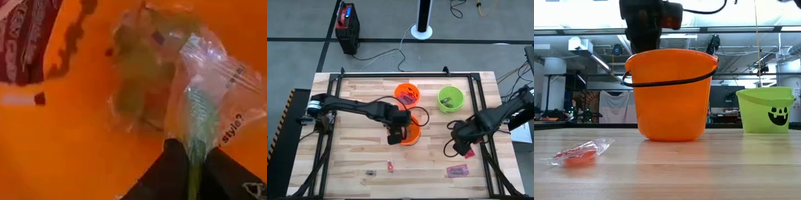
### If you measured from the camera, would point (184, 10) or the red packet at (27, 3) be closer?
the red packet at (27, 3)

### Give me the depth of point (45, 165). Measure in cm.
roughly 13.3 centimeters

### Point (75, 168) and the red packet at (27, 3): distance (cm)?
roughly 7.1 centimeters

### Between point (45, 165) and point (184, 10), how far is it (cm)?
roughly 12.1 centimeters

